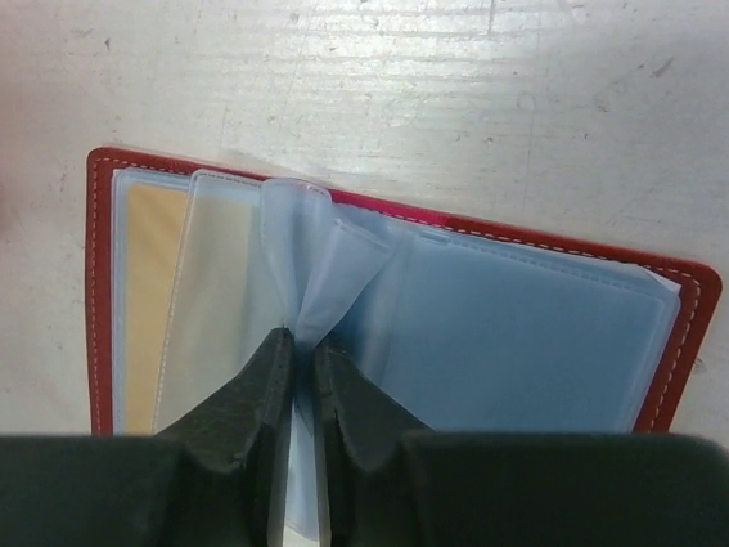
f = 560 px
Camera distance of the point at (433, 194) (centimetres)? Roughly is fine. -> Roughly 13 centimetres.
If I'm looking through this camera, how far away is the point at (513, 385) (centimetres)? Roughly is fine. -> Roughly 14 centimetres.
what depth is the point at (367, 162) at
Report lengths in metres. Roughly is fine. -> Roughly 0.14 metres.
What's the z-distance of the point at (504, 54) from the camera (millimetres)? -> Roughly 122 millimetres.
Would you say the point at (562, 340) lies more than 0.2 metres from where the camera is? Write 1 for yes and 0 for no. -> 0
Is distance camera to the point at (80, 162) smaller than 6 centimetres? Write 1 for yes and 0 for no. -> 0
